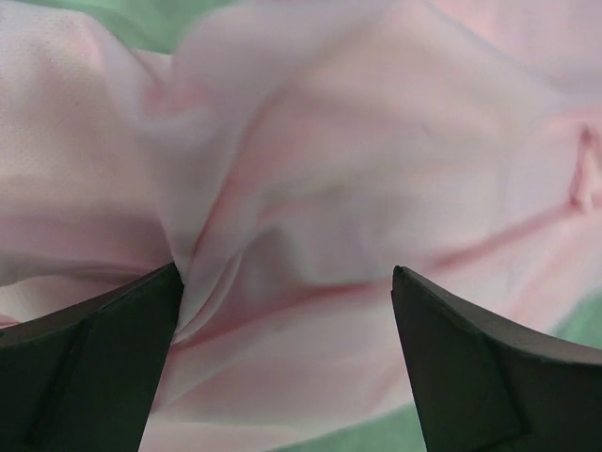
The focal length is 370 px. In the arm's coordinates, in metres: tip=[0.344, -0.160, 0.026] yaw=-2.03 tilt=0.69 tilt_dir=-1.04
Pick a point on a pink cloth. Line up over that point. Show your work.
Pink cloth: at (314, 146)
Spot straight below the gripper: (277, 264)
Gap right in the image ≈ 0.016 m
Gap up in the image ≈ 0.048 m
Image right, in the arm's axes = (cos(yaw), sin(yaw)) = (cos(-2.03), sin(-2.03)) = (-0.443, -0.896)
Image up, in the arm's axes = (-sin(yaw), cos(yaw)) = (0.896, -0.443)
Move = gap right × image right + gap up × image up = 0.016 × (-0.443, -0.896) + 0.048 × (0.896, -0.443) = (0.036, -0.036) m
Target = tip + move = (0.344, -0.160) + (0.036, -0.036) = (0.380, -0.196) m
Distance to move = √(0.036² + (-0.036)²) = 0.051 m
Lined up before moving (within 0.02 m)? 0.051 ≥ 0.02, so no
